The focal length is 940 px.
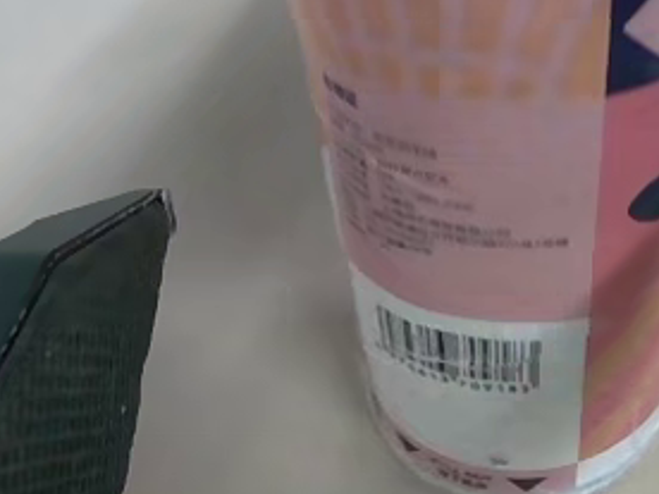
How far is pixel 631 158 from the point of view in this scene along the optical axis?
10.4cm

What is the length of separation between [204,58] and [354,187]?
156 millimetres

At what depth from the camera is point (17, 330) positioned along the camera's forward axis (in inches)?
2.86

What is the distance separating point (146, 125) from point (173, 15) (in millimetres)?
48

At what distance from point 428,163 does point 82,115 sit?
0.557 ft

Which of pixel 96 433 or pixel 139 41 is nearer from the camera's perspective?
pixel 96 433

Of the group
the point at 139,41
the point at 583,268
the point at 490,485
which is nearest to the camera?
the point at 583,268

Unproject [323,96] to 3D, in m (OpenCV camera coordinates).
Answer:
(-0.001, -0.018, 0.114)

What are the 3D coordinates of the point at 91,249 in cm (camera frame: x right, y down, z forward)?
(-2.0, 0.0, 8.5)

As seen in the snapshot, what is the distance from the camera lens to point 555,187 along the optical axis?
10.6 centimetres

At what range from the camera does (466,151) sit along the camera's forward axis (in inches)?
4.08

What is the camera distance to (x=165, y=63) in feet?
0.875

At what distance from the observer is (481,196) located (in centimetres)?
10.8

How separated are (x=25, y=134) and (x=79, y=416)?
7.44 inches

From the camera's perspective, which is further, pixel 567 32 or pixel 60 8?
pixel 60 8

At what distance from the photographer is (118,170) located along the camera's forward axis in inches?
9.47

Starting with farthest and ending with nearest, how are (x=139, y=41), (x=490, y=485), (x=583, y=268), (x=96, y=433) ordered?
(x=139, y=41), (x=490, y=485), (x=583, y=268), (x=96, y=433)

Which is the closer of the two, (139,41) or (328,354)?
(328,354)

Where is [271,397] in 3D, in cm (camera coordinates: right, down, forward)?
(-1.1, 2.8, 19.0)

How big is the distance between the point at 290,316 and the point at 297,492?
0.126 feet

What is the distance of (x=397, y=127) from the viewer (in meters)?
0.106

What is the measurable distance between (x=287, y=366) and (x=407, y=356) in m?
0.054

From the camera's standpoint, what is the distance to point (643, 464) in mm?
168
